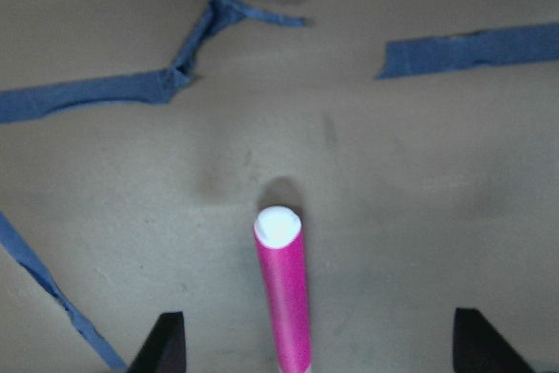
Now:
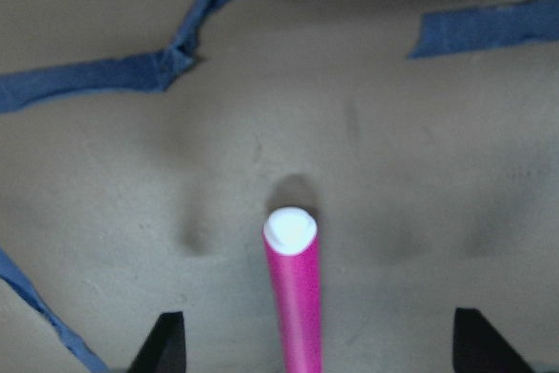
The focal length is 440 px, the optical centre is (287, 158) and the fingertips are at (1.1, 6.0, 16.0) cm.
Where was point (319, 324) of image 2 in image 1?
[306, 314]
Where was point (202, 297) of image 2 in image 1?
[200, 286]
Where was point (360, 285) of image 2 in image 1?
[344, 279]
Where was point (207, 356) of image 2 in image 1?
[206, 342]
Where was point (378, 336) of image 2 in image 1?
[363, 327]
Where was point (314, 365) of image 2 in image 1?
[302, 354]
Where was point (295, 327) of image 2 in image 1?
[284, 317]
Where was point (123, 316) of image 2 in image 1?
[129, 303]
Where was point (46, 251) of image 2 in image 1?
[61, 242]
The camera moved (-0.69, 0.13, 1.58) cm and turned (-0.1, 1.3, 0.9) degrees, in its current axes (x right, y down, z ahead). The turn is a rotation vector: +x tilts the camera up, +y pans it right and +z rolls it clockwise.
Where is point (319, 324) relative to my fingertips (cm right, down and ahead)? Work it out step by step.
Match in image 1: (306, 314)
Lens distortion: small
With the camera's turn undone = (306, 314) rotated by (0.1, -1.3, -0.9) degrees = (298, 313)
Parallax in x = 298 − 319 = -21 px
Pixels from centre = 298 − 287 = 11 px
Depth = (focal length × move right − pixels from centre × move ahead) ÷ parallax = (440 × (-0.69) − 11 × 1.58) ÷ (-21) = (-303.6 − 17.38) ÷ (-21) = -320.98 ÷ (-21) = 15.3 cm
Right of the camera = (x − centre x) × depth ÷ focal length = (319 − 287) × 15.3 ÷ 440 = 1.1 cm
Down from the camera = (y − centre y) × depth ÷ focal length = (324 − 158) × 15.3 ÷ 440 = 5.8 cm
From the fingertips = (right, down, depth) − fingertips = (1.1, 5.8, 15.3) − (1.1, 6.0, 16.0) = (0.0, -0.2, -0.7) cm
Would the fingertips close on that exact spot? yes
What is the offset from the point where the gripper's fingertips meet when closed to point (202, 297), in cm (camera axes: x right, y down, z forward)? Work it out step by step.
Match in image 1: (200, 286)
Lens distortion: small
With the camera's turn undone = (200, 286) rotated by (0.1, -1.3, -0.9) degrees = (192, 287)
Parallax in x = 192 − 202 = -10 px
Pixels from centre = 192 − 287 = -95 px
Depth = (focal length × move right − pixels from centre × move ahead) ÷ parallax = (440 × (-0.69) − (-95) × 1.58) ÷ (-10) = (-303.6 − (-150.1)) ÷ (-10) = -153.5 ÷ (-10) = 15.3 cm
Right of the camera = (x − centre x) × depth ÷ focal length = (202 − 287) × 15.3 ÷ 440 = -3.0 cm
Down from the camera = (y − centre y) × depth ÷ focal length = (297 − 158) × 15.3 ÷ 440 = 4.8 cm
From the fingertips = (right, down, depth) − fingertips = (-3.0, 4.8, 15.3) − (1.1, 6.0, 16.0) = (-4.1, -1.2, -0.7) cm
Would the fingertips close on that exact spot? maybe
